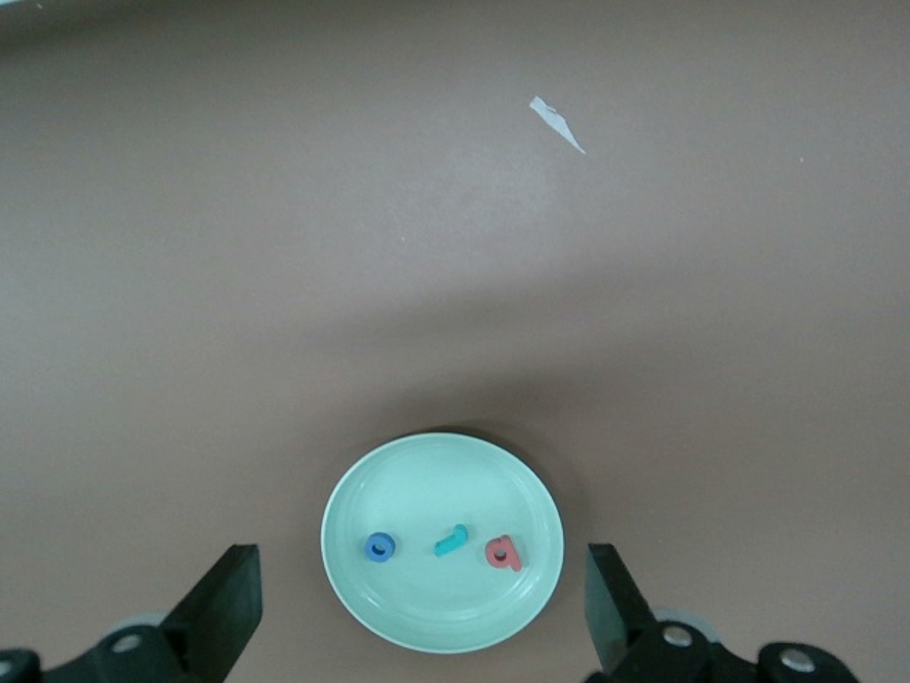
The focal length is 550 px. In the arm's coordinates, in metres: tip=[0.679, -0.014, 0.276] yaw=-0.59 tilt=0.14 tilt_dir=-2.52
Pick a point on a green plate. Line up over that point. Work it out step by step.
Green plate: at (421, 484)
Spot straight below the gripper: (464, 348)
Gap right in the image ~ -0.036 m
Gap up in the image ~ -0.115 m
Image right, in the arm's axes = (cos(yaw), sin(yaw)) = (cos(-0.59), sin(-0.59)) = (0.831, -0.556)
Image up, in the arm's axes = (-sin(yaw), cos(yaw)) = (0.556, 0.831)
Move = gap right * image right + gap up * image up = -0.036 * (0.831, -0.556) + (-0.115) * (0.556, 0.831) = (-0.094, -0.076) m
New position = tip + move = (0.679, -0.014) + (-0.094, -0.076) = (0.585, -0.090) m
Length of the move = sqrt((-0.094)**2 + (-0.076)**2) = 0.121 m
Lined up before moving (within 0.02 m)? 0.121 >= 0.02, so no
